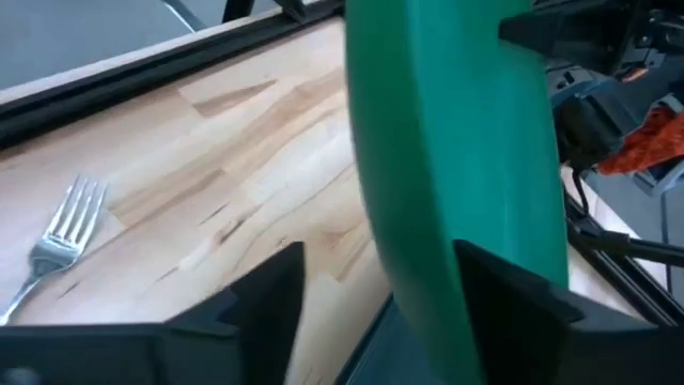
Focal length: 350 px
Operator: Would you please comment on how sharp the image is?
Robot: The image is rather soft, with noticeable blur on the parts nearest the camera.
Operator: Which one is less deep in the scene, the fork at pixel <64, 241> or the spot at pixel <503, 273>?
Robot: the spot at pixel <503, 273>
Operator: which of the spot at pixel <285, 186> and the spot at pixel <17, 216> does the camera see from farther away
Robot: the spot at pixel <285, 186>
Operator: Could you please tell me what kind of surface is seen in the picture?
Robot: It is a light wood-look surface with visible grain and some darker streaks.
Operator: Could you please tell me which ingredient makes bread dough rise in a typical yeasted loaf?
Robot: Yeast, which releases carbon dioxide.
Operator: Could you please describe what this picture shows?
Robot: A large green object is held up close to the camera above a wooden surface with a metal fork on it, with dark gripper parts at the bottom edge and black equipment and some orange-red material on the right.
